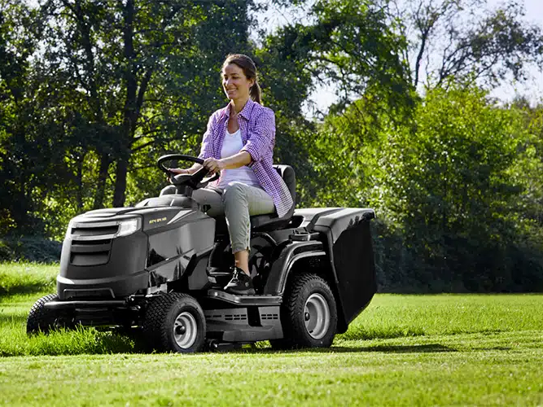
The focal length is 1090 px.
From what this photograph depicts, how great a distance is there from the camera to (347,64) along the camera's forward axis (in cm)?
3503

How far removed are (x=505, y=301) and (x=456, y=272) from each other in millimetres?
12947

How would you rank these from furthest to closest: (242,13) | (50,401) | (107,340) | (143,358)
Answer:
(242,13)
(107,340)
(143,358)
(50,401)

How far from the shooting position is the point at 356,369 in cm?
605

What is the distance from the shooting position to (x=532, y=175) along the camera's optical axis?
42.3 m

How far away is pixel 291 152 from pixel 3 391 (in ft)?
86.0

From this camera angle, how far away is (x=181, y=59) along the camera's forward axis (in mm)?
29812

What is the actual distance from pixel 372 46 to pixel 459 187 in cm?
560

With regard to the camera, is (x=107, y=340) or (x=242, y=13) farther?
(x=242, y=13)

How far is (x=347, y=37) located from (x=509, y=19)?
17506mm

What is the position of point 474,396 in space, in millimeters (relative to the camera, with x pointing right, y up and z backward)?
(896, -855, -4840)

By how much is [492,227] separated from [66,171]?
13.6 meters

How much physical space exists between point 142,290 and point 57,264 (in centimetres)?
1951

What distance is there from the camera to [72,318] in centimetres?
822

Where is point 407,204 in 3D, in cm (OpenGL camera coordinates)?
(442, -4, -3556)

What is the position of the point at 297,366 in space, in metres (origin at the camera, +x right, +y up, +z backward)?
(0.15, -0.93, -6.27)

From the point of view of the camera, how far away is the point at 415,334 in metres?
12.0

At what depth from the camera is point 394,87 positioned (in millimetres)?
34439

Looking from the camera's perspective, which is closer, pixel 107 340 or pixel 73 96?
pixel 107 340

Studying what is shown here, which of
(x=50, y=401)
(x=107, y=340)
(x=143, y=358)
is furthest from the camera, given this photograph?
(x=107, y=340)

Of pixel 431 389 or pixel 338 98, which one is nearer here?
pixel 431 389

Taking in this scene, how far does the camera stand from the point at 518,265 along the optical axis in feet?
118

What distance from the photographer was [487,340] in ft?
33.6
